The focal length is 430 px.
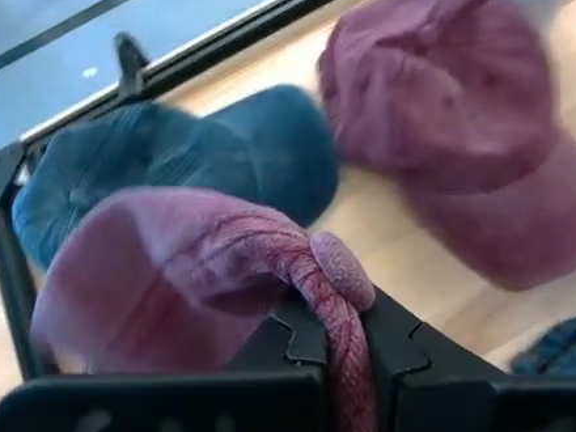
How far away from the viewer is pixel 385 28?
1.053 ft

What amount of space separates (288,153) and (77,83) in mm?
1647

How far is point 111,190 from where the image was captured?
1.112 feet

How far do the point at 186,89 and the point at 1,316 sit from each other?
0.274 meters

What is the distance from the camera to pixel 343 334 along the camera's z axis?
7.2cm

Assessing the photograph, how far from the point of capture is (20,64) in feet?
5.840

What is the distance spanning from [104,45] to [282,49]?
1588 millimetres

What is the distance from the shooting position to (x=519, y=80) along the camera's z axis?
30.9 centimetres

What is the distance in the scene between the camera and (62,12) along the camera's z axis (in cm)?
183.6

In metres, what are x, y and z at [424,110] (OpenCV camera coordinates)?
(0.097, -0.074, 0.296)

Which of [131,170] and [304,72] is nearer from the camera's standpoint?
[131,170]

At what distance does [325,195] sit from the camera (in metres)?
0.368

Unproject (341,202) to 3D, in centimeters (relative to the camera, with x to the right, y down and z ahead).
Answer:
(4.6, -1.2, 37.1)

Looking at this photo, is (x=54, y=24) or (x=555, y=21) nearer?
(x=555, y=21)

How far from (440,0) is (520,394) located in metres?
0.356

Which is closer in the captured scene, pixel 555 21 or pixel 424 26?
pixel 424 26

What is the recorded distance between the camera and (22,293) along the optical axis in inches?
14.85
